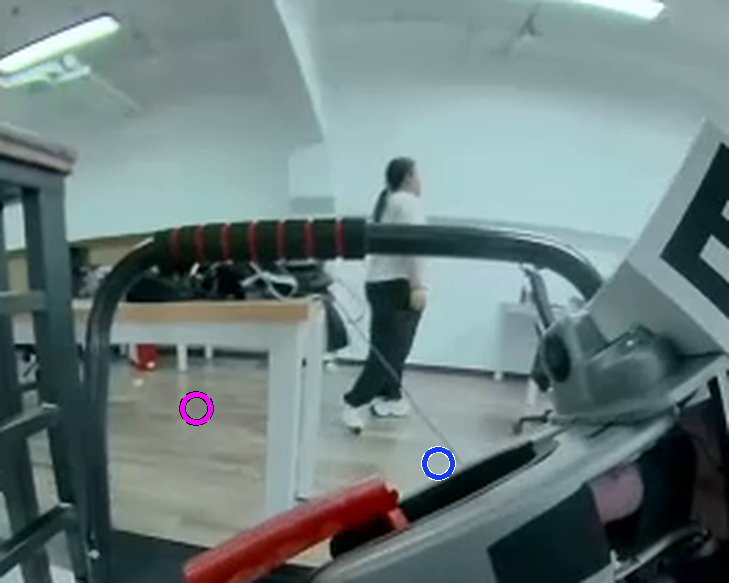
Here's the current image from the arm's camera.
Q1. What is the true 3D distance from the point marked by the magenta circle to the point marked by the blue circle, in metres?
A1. 1.50 m

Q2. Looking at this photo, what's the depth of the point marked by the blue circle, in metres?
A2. 1.97 m

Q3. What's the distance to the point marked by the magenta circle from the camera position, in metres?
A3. 2.44 m

